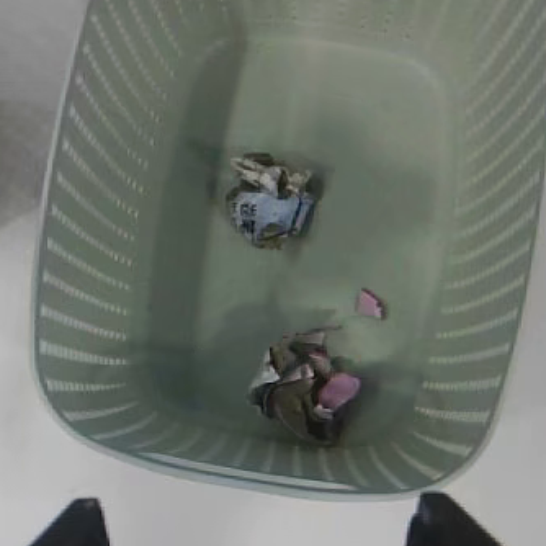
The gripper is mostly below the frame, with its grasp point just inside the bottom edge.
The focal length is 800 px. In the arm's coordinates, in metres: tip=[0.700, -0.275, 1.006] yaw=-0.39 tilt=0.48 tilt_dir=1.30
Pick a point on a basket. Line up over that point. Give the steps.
Basket: pixel (71, 252)
Spot straight below the gripper: (275, 436)
Gap right in the image ≈ -0.070 m
Gap up in the image ≈ 0.068 m
Image right, in the arm's axes = (cos(yaw), sin(yaw)) = (cos(-0.39), sin(-0.39)) = (0.925, -0.380)
Image up, in the arm's axes = (-sin(yaw), cos(yaw)) = (0.380, 0.925)
Move = gap right × image right + gap up × image up = -0.070 × (0.925, -0.380) + 0.068 × (0.380, 0.925) = (-0.039, 0.090) m
Target = tip + move = (0.700, -0.275) + (-0.039, 0.090) = (0.661, -0.185) m
Length of the move = √((-0.039)² + 0.090²) = 0.098 m
Already lined up (within 0.02 m)? 0.098 ≥ 0.02, so no
